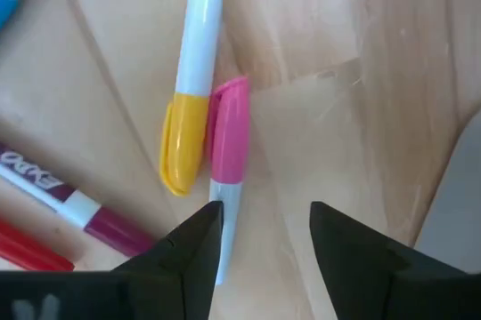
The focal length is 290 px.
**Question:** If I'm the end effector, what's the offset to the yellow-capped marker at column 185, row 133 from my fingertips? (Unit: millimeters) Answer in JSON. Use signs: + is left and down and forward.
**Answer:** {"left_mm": 29, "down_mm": -29, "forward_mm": 2}

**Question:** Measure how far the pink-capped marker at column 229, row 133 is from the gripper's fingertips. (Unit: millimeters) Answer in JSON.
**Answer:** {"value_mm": 32}

